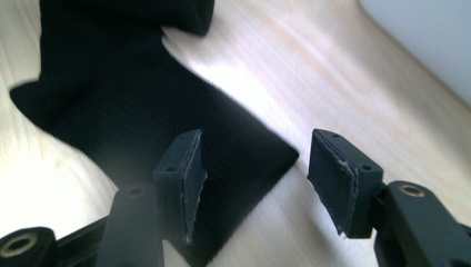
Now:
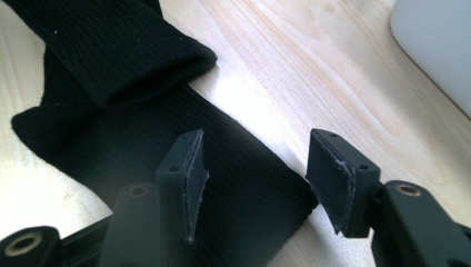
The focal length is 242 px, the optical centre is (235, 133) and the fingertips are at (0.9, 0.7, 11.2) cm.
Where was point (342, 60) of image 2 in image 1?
[313, 30]
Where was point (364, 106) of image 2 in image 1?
[335, 70]
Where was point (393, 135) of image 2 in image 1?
[362, 94]
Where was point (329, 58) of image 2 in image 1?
[301, 29]
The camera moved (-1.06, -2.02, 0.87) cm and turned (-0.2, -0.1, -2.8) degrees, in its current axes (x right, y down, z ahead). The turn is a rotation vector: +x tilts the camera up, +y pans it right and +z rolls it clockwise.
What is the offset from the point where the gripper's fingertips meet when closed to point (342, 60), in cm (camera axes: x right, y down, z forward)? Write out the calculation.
Same point in image 1: (313, 30)
Lens distortion: small
With the camera's turn undone = (313, 30) rotated by (0.2, 0.1, 2.8) degrees = (319, 33)
Disparity in y = 33 − 60 = -27 px
Pixels from centre = 33 − 133 = -100 px
Depth = (focal length × move down − pixels from centre × move ahead) ÷ disparity = (242 × (-2.02) − (-100) × 0.87) ÷ (-27) = (-488.84 − (-87)) ÷ (-27) = -401.84 ÷ (-27) = 14.9 cm
Right of the camera = (x − centre x) × depth ÷ focal length = (342 − 235) × 14.9 ÷ 242 = 6.6 cm
Down from the camera = (y − centre y) × depth ÷ focal length = (60 − 133) × 14.9 ÷ 242 = -4.5 cm
From the fingertips = (right, down, depth) − fingertips = (6.6, -4.5, 14.9) − (0.9, 0.7, 11.2) = (5.7, -5.2, 3.7) cm
Is that point where the fingertips would close? no
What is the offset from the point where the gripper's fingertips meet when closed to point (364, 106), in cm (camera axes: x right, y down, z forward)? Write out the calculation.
Same point in image 1: (335, 70)
Lens distortion: small
With the camera's turn undone = (335, 70) rotated by (0.2, 0.1, 2.8) degrees = (339, 74)
Disparity in y = 74 − 106 = -32 px
Pixels from centre = 74 − 133 = -59 px
Depth = (focal length × move down − pixels from centre × move ahead) ÷ disparity = (242 × (-2.02) − (-59) × 0.87) ÷ (-32) = (-488.84 − (-51.33)) ÷ (-32) = -437.51 ÷ (-32) = 13.7 cm
Right of the camera = (x − centre x) × depth ÷ focal length = (364 − 235) × 13.7 ÷ 242 = 7.3 cm
Down from the camera = (y − centre y) × depth ÷ focal length = (106 − 133) × 13.7 ÷ 242 = -1.5 cm
From the fingertips = (right, down, depth) − fingertips = (7.3, -1.5, 13.7) − (0.9, 0.7, 11.2) = (6.4, -2.2, 2.5) cm
Is that point where the fingertips would close? no
